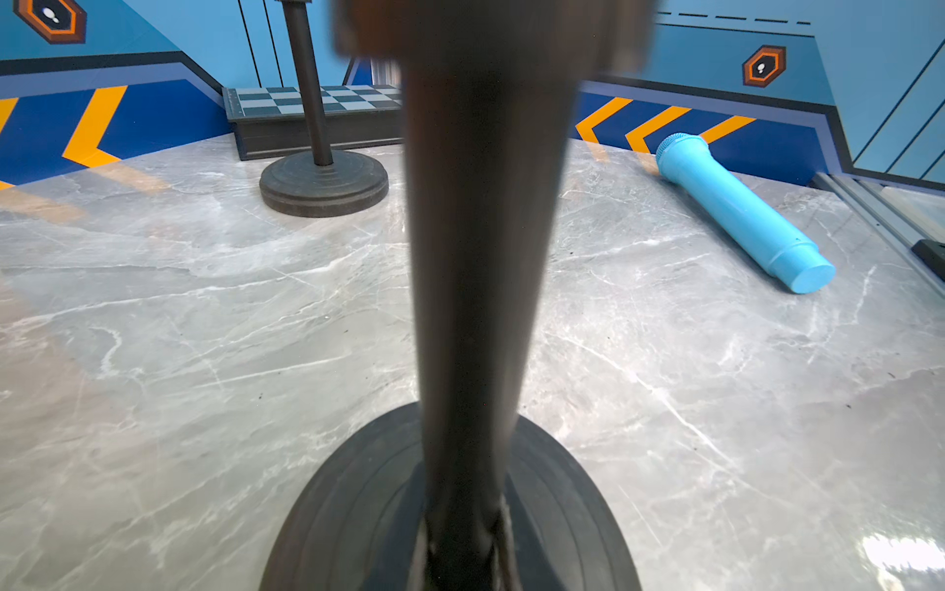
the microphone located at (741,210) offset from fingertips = 0.24 m right, then 0.02 m up, then 0.22 m forward
